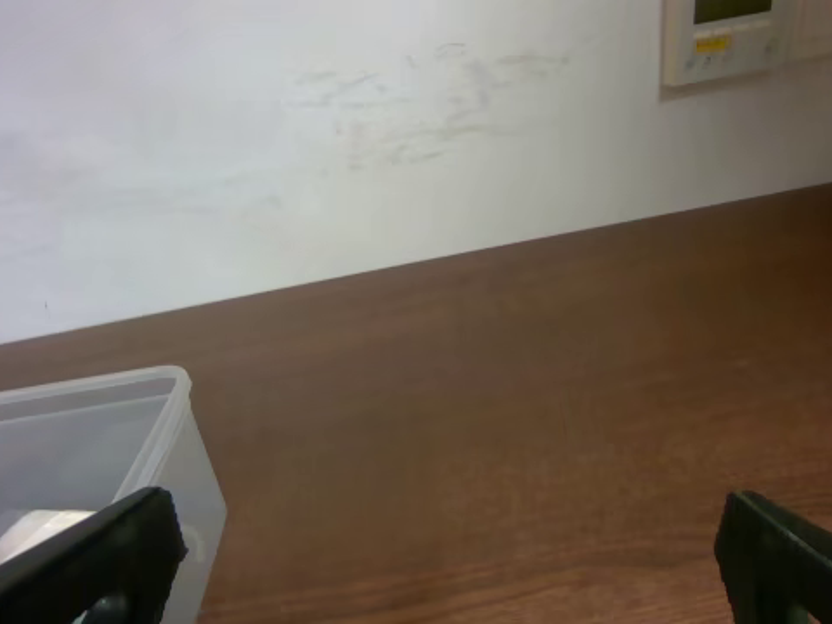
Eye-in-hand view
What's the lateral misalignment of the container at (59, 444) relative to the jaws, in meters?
Left by 0.213 meters
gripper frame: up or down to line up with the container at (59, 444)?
Down
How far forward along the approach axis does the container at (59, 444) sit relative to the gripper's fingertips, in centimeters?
~17.7 centimeters
